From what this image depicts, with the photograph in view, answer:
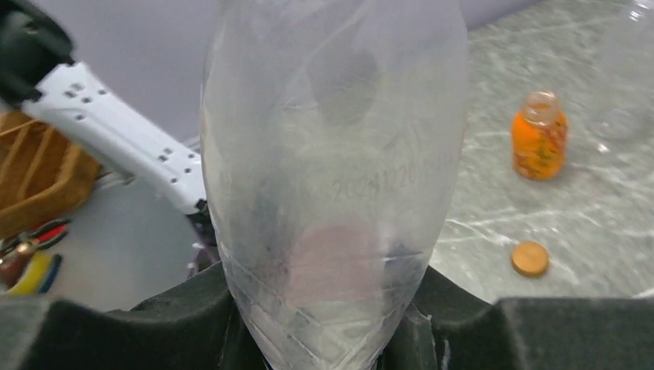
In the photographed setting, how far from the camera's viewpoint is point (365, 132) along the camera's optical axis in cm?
7.3

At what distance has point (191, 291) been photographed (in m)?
0.084

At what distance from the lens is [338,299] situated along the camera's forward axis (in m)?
0.075

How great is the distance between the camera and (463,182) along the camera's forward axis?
1.826ft

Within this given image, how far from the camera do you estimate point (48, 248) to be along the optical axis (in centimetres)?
77.4

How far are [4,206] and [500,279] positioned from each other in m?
0.917

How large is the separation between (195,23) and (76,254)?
1.488 feet

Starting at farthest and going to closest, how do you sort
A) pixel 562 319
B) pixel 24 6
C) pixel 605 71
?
pixel 605 71 → pixel 24 6 → pixel 562 319

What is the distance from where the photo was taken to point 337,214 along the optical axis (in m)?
0.073

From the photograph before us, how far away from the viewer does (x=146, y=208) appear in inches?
29.34

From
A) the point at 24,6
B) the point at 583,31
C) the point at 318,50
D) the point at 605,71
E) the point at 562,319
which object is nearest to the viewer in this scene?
the point at 562,319

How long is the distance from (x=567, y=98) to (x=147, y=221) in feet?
2.300

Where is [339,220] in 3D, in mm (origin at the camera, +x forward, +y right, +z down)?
(73, 2, 6)

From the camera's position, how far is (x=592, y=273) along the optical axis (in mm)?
436

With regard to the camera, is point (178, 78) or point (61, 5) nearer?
point (61, 5)

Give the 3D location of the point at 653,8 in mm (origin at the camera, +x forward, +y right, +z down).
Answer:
(375, 315, -171)

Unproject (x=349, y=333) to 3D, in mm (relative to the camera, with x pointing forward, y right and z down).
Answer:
(76, 4, 27)

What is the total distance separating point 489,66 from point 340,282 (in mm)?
679

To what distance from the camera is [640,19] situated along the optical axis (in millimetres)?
387

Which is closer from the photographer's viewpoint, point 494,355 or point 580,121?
point 494,355

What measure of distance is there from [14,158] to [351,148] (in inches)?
41.94

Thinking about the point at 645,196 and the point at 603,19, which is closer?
the point at 645,196

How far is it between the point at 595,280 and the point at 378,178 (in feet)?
1.536
